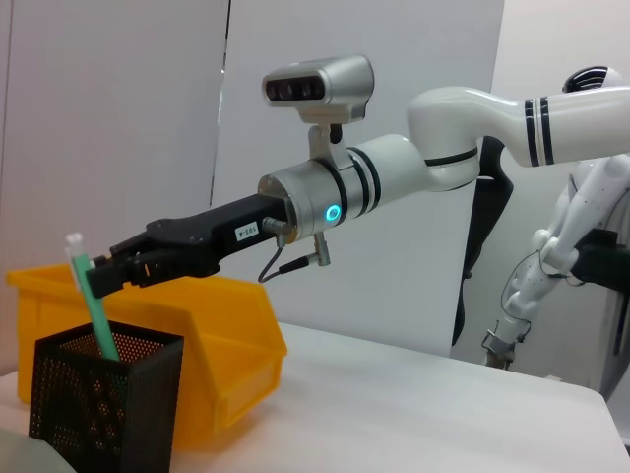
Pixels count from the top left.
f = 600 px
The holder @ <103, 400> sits thirty-eight centimetres from the camera.
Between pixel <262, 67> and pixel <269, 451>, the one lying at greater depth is pixel <262, 67>.
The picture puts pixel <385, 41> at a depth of eighty-five centimetres.
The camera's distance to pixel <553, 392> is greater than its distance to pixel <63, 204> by ten centimetres.
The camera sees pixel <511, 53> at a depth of two hundred forty centimetres.
